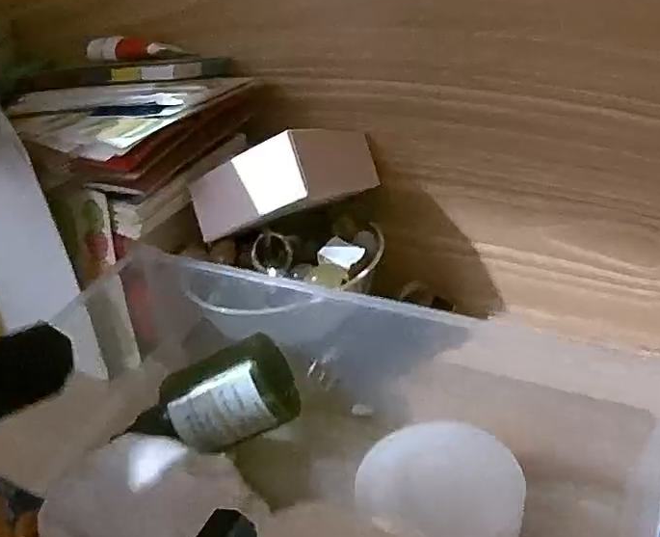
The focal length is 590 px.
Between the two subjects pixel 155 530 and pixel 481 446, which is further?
pixel 481 446

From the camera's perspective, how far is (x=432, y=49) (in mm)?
284

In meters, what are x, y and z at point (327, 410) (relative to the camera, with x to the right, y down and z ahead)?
(-0.002, 0.069, 0.289)

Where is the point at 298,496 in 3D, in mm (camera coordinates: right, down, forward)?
(-16, 99, 249)

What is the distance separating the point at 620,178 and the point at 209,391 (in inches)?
8.48

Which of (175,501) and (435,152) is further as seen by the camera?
(435,152)

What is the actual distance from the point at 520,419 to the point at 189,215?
0.199 metres

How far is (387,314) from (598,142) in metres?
0.137

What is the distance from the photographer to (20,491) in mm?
212

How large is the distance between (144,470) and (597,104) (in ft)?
0.814

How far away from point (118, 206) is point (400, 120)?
0.499 ft

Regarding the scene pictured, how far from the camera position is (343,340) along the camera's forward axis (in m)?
0.257

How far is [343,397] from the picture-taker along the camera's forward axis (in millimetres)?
282

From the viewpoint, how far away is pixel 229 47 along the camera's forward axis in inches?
13.35

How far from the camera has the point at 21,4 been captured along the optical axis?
397mm

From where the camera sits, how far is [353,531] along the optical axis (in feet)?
0.518

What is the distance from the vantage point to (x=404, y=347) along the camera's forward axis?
24.1 centimetres

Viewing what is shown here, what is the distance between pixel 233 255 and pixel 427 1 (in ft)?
0.520

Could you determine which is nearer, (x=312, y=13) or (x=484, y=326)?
(x=484, y=326)

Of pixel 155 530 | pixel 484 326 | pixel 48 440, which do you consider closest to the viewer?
pixel 155 530

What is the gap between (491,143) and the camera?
0.962 ft

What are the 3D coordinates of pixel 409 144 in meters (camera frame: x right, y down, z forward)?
(0.041, -0.068, 0.317)

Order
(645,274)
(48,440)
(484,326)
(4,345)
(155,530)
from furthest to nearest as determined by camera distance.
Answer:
(645,274) > (48,440) > (484,326) > (155,530) > (4,345)
